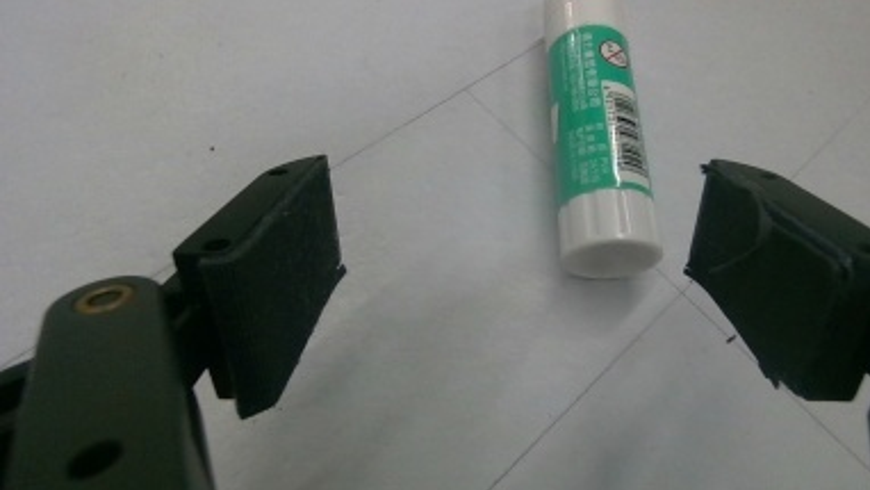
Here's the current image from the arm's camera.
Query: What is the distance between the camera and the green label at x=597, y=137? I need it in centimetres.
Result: 12.8 cm
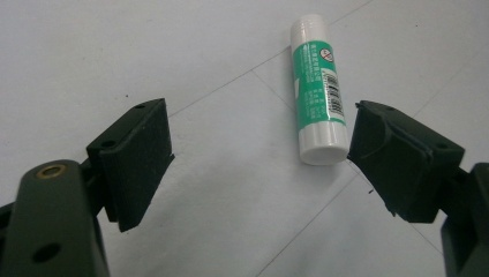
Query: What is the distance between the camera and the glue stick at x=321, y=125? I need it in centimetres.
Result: 12.4 cm
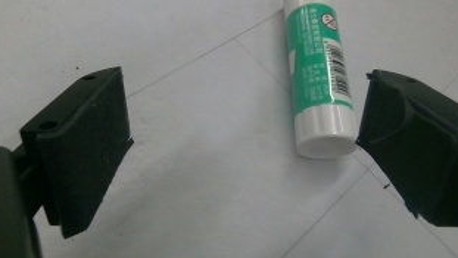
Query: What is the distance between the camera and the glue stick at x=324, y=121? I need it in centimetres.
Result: 12.5 cm
